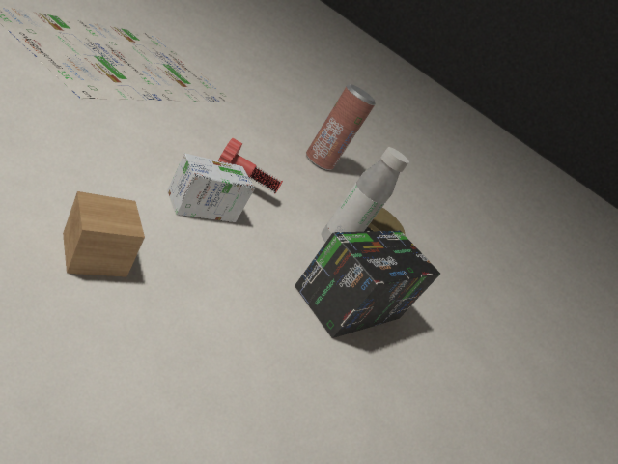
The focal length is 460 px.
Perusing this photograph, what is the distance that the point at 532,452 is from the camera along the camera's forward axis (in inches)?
18.10

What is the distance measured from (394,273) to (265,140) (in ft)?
1.22

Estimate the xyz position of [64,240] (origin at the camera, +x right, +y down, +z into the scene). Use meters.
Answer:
(-0.189, 0.006, 0.351)

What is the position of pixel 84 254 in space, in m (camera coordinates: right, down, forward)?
(-0.161, 0.016, 0.326)

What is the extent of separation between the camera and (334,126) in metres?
0.71

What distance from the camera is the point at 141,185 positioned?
1.506ft

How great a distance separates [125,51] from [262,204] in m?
0.36

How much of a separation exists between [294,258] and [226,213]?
90 mm

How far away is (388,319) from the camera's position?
497 mm

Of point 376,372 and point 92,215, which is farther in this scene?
point 376,372

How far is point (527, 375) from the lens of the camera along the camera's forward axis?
1.901ft

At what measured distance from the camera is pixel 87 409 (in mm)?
266

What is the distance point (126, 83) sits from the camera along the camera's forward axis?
615 millimetres

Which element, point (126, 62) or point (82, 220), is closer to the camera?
point (82, 220)

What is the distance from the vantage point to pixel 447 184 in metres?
1.11

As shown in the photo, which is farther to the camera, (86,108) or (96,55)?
(96,55)

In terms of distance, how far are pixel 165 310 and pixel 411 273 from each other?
23.4 cm
